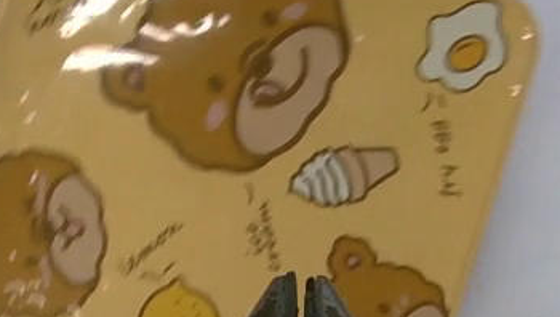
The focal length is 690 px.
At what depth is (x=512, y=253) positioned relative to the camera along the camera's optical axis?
1.023ft

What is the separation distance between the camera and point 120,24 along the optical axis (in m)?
0.234

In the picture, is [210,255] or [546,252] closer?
[210,255]

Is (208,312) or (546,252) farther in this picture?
(546,252)

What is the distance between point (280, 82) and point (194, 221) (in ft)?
0.183

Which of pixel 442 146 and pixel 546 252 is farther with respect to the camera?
pixel 546 252

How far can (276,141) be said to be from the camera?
9.41 inches

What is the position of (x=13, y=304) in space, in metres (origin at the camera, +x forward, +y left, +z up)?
(0.229, 0.088, -0.049)

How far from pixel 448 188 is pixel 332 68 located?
59 mm

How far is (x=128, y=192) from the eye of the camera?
23.4cm

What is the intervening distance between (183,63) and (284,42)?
3.5 cm

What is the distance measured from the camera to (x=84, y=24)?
0.232 m

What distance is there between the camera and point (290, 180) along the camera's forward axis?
24.0 centimetres

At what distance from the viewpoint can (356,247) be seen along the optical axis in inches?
9.48

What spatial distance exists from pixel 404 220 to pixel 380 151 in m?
0.026

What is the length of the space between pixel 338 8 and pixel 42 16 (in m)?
0.098

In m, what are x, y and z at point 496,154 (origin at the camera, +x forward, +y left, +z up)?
(0.244, -0.077, 0.001)

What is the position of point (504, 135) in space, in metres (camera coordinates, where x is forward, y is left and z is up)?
(0.244, -0.080, 0.008)

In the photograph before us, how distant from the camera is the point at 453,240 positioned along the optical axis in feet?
0.797

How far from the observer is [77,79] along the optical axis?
0.764 feet

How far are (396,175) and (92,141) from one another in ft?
0.341
